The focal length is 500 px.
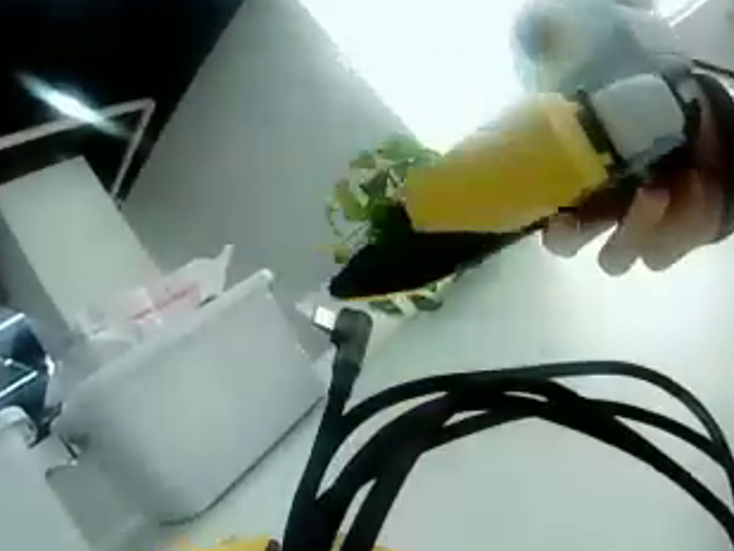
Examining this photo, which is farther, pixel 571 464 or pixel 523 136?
pixel 571 464

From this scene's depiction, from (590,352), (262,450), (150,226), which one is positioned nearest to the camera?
(590,352)

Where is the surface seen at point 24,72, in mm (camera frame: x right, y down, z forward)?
(-1853, -1173, 2148)

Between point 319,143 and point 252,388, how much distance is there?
2325 millimetres

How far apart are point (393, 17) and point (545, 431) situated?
8.307 ft

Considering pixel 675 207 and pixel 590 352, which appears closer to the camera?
pixel 675 207

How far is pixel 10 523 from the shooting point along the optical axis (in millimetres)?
445

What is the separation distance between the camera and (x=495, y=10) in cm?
215.1

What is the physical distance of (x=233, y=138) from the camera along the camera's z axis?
3147 mm

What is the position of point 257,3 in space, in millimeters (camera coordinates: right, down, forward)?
(-604, -1650, 2659)

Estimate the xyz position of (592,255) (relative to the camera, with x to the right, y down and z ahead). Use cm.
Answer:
(28.2, -2.6, 57.9)

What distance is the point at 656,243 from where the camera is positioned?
175 mm

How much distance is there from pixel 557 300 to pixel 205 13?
309.7cm

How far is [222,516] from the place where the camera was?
1.873 ft

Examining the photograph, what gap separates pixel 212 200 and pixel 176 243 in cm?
60.3

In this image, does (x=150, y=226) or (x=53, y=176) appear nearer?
(x=53, y=176)

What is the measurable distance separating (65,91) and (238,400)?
9.039 ft

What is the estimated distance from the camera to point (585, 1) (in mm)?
175

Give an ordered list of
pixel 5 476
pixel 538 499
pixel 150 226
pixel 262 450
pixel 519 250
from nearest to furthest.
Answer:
pixel 538 499 → pixel 5 476 → pixel 262 450 → pixel 519 250 → pixel 150 226

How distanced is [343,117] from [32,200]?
1972 mm

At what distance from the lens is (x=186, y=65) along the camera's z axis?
10.028ft

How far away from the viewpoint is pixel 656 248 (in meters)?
0.18

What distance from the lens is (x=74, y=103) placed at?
262.6 centimetres
